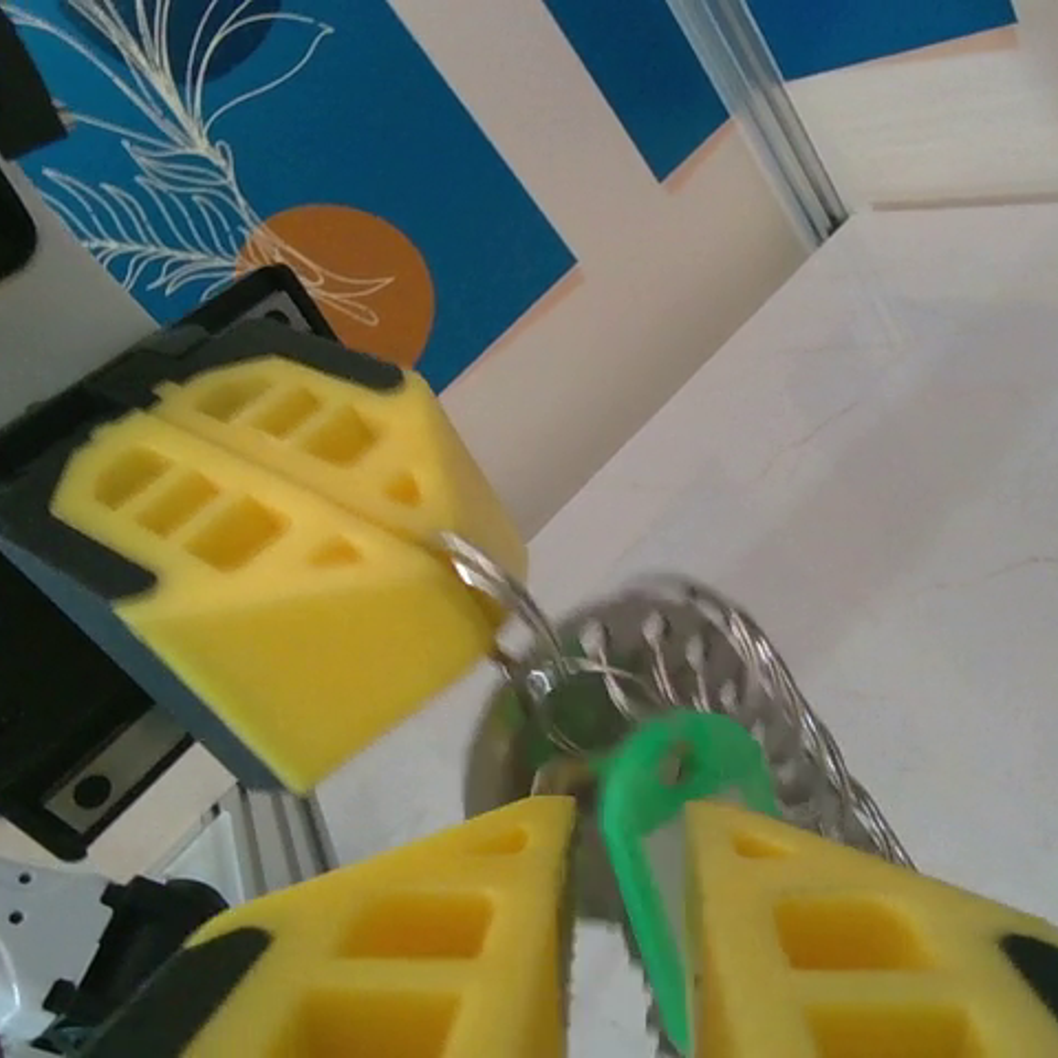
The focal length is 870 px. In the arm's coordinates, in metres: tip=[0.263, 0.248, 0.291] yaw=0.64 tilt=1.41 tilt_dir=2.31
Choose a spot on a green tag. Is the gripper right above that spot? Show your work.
Green tag: pixel (679, 759)
Spot straight below the gripper: (664, 867)
Gap right in the picture ≈ 0.005 m
Gap up in the picture ≈ 0.011 m
Picture right, in the arm's axes = (cos(yaw), sin(yaw)) = (cos(0.64), sin(0.64)) = (0.802, 0.597)
Picture up, in the arm's axes = (-sin(yaw), cos(yaw)) = (-0.597, 0.802)
Move = gap right × picture right + gap up × picture up = 0.005 × (0.802, 0.597) + 0.011 × (-0.597, 0.802) = (-0.003, 0.012) m
Goal = tip + move = (0.263, 0.248) + (-0.003, 0.012) = (0.260, 0.260) m
Distance to move = √((-0.003)² + 0.012²) = 0.012 m
Lined up (within 0.02 m)? 0.012 < 0.02, so yes
